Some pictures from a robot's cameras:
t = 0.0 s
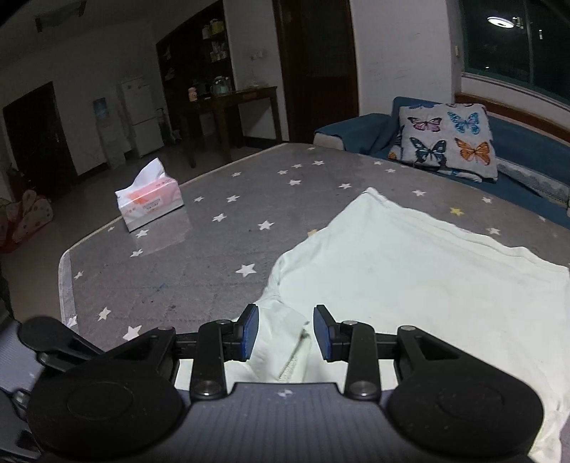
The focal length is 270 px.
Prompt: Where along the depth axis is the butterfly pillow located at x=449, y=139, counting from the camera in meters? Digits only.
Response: 1.22

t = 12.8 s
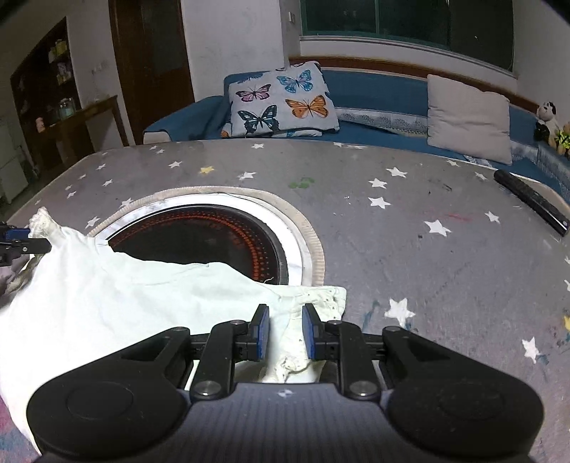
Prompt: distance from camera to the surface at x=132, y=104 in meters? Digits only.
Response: 2.08

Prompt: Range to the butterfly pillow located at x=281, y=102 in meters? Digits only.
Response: 1.36

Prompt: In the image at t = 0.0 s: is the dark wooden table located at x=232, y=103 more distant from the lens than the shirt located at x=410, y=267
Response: yes

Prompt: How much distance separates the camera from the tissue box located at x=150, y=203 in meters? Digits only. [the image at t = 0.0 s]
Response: 0.44

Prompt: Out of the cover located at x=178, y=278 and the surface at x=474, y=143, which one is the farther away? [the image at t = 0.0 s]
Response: surface at x=474, y=143

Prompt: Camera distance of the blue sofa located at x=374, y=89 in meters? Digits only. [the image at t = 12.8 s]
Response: 1.39

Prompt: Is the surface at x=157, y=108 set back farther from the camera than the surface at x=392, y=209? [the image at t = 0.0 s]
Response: yes

